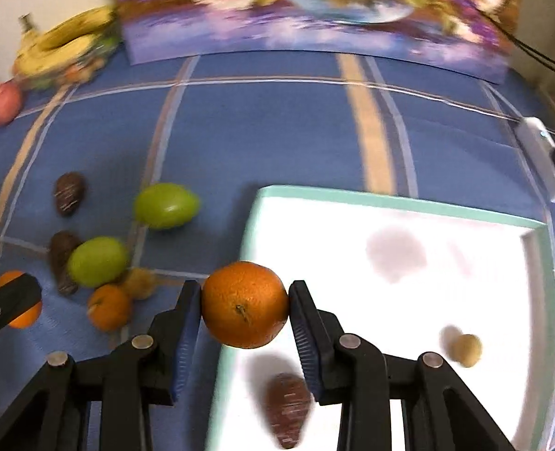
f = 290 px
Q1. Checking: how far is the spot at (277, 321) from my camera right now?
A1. Approx. 11.0 cm.

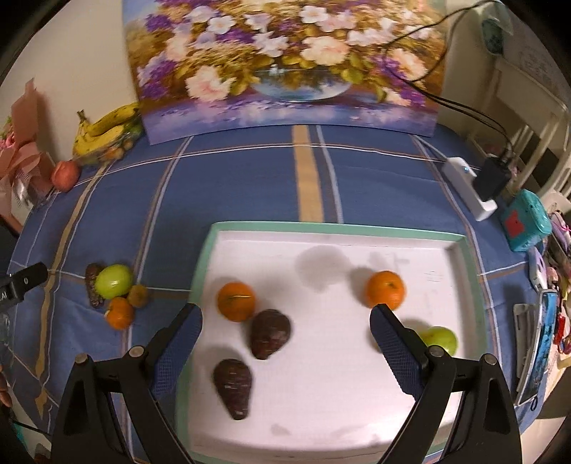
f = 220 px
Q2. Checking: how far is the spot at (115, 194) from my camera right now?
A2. Approx. 28.8 cm.

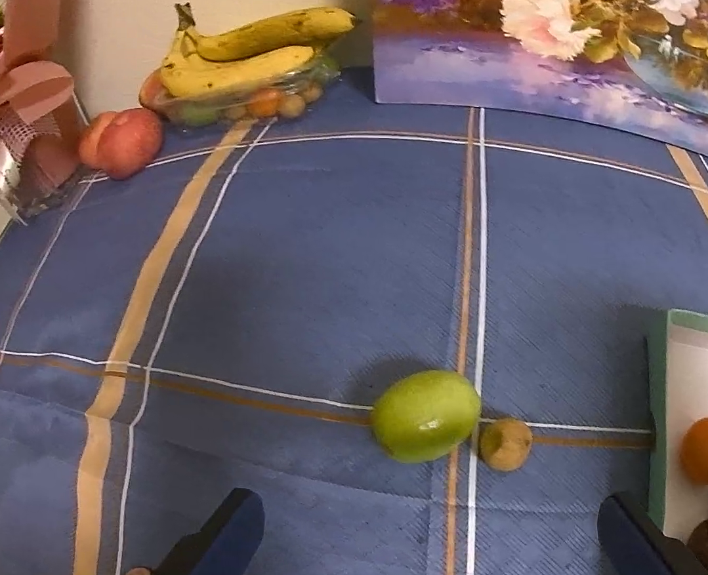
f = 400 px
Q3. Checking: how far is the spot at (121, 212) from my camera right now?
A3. Approx. 34.7 cm.

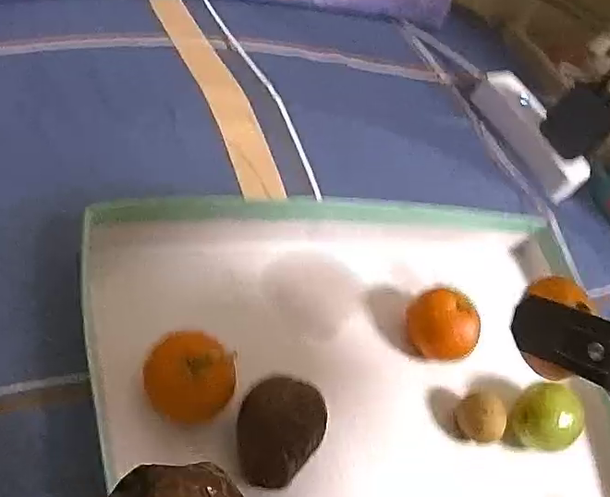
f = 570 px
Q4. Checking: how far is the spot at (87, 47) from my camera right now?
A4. Approx. 33.0 cm.

